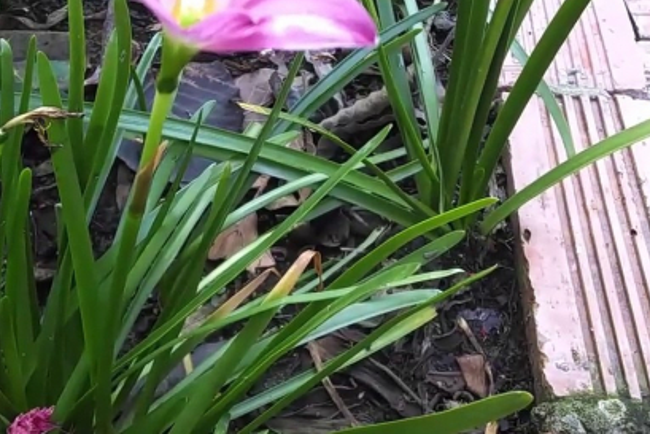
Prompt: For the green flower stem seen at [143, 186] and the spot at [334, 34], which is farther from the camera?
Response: The green flower stem seen at [143, 186] is the more distant one.

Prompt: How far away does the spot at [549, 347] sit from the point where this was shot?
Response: Looks like 0.622 metres.

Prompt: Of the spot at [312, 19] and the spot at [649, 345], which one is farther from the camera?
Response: My answer is the spot at [649, 345].

